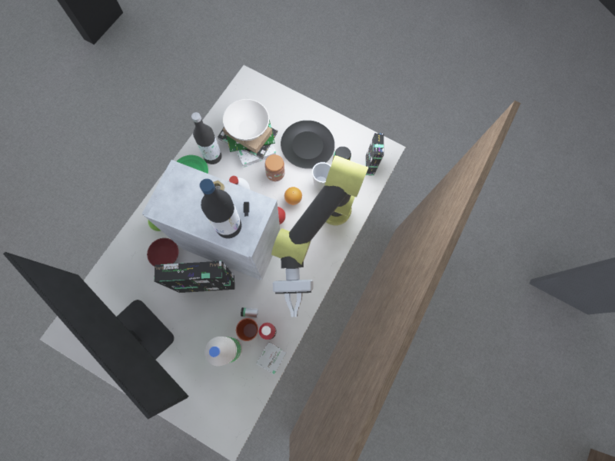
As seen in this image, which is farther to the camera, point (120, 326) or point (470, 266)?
point (470, 266)

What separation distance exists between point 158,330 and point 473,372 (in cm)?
186.9

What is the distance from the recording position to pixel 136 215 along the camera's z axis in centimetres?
153.4

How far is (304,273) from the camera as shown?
4.908ft

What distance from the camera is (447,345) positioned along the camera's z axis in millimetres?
2354

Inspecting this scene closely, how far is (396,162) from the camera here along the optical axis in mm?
1649

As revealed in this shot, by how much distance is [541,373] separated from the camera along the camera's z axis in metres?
2.33

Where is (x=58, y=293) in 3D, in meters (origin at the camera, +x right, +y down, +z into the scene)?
(-0.710, 0.181, 1.087)

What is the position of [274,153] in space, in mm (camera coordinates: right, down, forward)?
(-139, -328, 1617)

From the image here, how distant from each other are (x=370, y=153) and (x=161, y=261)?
93.0 cm

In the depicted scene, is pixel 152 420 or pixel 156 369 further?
pixel 152 420

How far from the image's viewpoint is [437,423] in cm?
222.6

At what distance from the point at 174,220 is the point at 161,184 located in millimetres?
123

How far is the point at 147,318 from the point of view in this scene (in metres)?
1.41

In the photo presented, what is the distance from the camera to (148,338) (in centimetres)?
139.4

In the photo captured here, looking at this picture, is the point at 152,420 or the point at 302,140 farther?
the point at 152,420

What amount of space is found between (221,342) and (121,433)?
149.3cm
